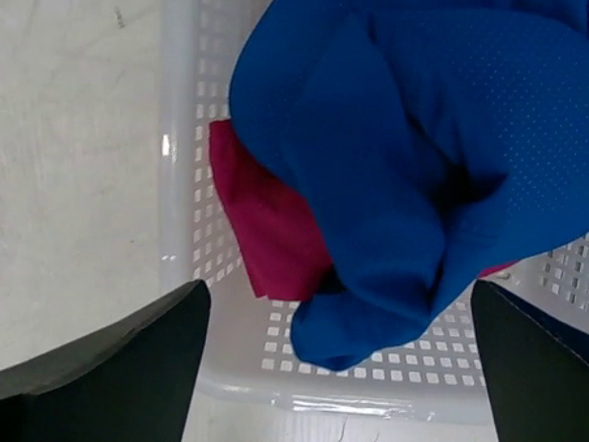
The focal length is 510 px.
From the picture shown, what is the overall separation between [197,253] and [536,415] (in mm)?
199

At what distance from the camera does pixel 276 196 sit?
0.246 metres

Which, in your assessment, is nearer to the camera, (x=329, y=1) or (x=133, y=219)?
(x=329, y=1)

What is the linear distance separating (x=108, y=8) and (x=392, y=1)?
188mm

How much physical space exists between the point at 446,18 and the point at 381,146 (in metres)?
0.079

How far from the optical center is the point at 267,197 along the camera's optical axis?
24.6 cm

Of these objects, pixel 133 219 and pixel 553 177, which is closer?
pixel 553 177

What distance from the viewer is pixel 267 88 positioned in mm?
256

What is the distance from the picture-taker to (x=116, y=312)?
37.8 cm

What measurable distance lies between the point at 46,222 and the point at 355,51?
264 millimetres

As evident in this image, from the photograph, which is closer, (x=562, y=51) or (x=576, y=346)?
(x=576, y=346)

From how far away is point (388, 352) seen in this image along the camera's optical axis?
296mm

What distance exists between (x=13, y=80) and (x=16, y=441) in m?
0.333

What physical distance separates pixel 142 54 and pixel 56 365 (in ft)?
0.927

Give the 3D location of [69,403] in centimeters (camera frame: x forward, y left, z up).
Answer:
(7.8, 3.3, -2.7)

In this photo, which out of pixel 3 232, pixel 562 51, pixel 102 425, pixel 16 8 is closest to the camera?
pixel 102 425

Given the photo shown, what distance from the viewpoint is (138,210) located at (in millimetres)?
359

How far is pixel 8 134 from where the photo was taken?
1.153 feet

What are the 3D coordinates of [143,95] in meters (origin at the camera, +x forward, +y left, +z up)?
(0.340, 0.096, 0.081)

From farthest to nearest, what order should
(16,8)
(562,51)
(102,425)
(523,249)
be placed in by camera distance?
(16,8), (523,249), (562,51), (102,425)

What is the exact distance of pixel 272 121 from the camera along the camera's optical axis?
248 millimetres

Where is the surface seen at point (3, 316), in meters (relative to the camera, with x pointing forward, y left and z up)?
(0.383, 0.209, -0.069)

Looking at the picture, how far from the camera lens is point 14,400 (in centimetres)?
6.8
